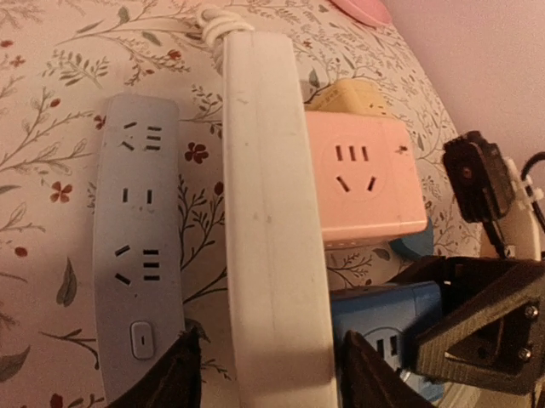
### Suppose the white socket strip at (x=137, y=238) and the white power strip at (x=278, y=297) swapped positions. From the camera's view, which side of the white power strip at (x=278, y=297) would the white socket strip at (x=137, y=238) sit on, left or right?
right

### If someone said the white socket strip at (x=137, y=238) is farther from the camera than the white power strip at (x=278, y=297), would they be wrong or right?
right

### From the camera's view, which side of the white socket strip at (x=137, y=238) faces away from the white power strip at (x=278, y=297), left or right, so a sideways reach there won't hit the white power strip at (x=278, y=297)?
left

